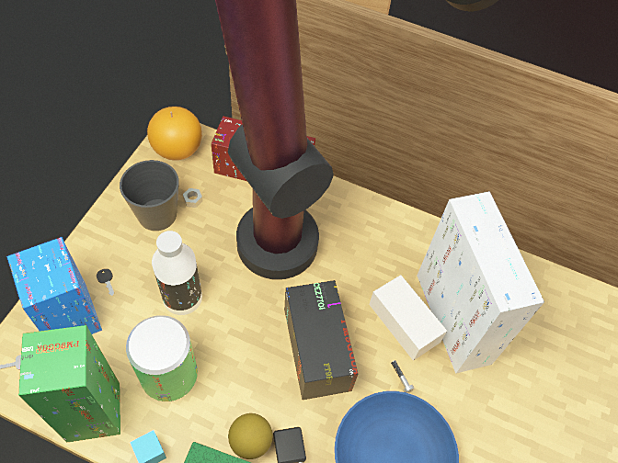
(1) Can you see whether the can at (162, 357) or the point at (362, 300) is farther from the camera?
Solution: The point at (362, 300)
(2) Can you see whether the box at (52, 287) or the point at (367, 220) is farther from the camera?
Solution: The point at (367, 220)
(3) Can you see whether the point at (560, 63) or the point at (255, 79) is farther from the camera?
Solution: The point at (560, 63)
